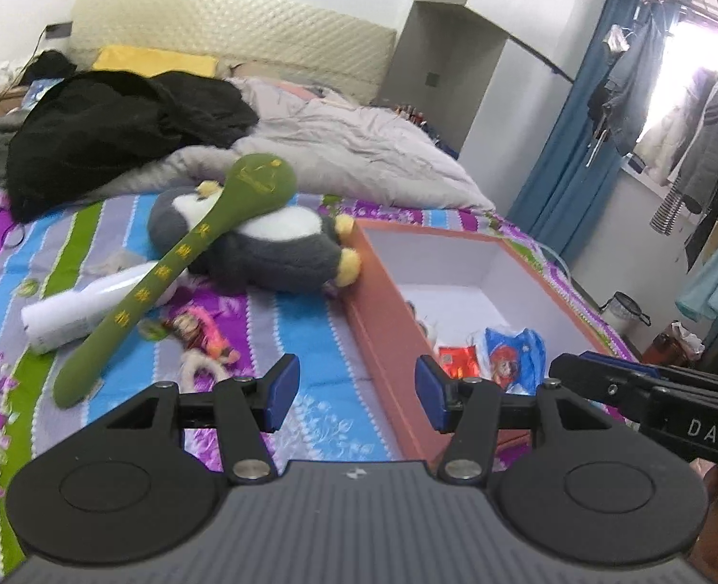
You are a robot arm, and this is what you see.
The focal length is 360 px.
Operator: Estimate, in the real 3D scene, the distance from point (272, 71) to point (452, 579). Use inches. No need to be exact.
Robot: 80 in
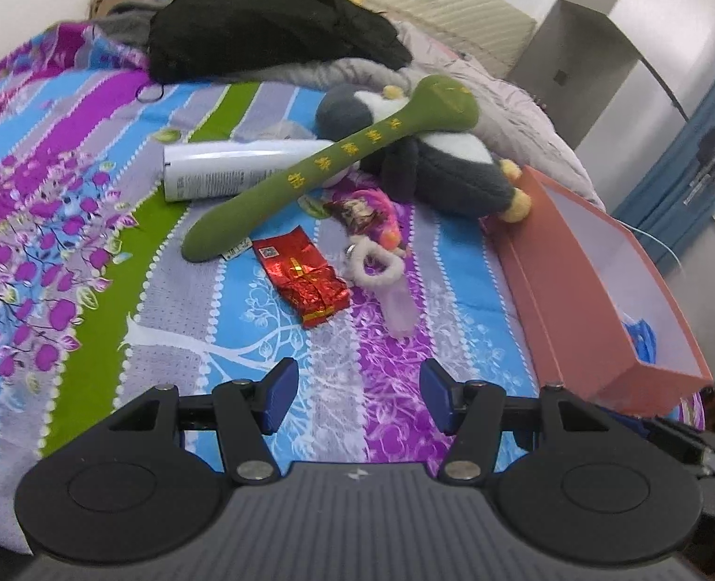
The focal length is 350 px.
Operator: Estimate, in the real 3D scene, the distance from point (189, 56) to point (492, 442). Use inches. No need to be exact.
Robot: 25 in
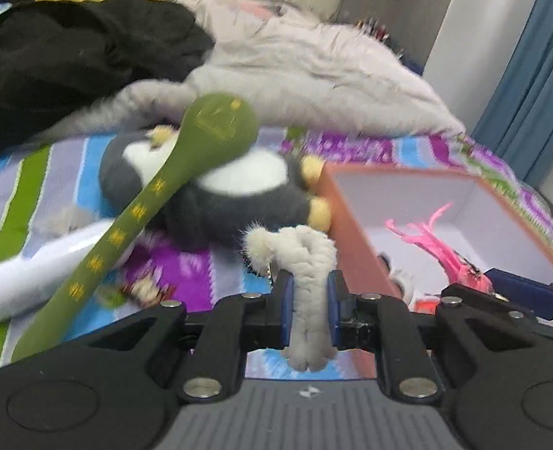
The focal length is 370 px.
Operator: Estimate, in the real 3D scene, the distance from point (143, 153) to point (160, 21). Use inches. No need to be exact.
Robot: 23 in
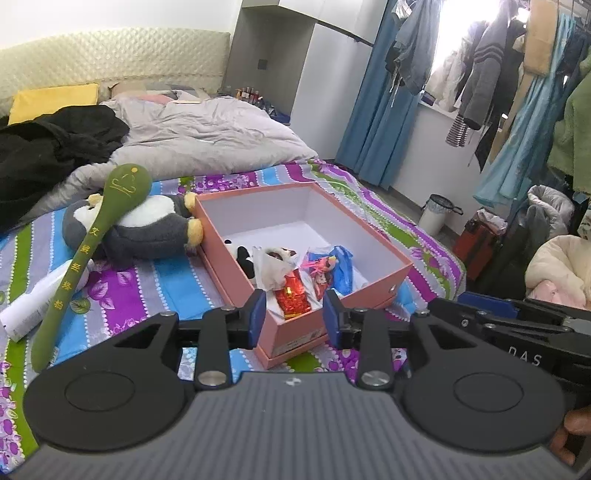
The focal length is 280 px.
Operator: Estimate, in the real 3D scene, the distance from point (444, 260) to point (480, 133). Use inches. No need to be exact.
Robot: 66 in
